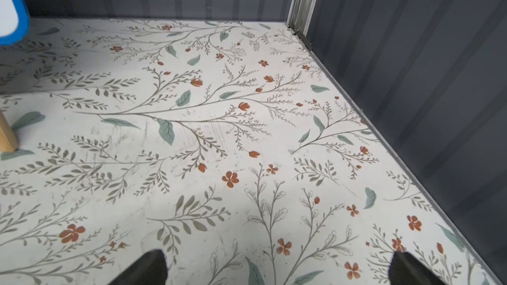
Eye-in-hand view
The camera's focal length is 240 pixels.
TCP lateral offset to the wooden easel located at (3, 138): left 243 millimetres
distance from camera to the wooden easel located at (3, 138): 207 millimetres
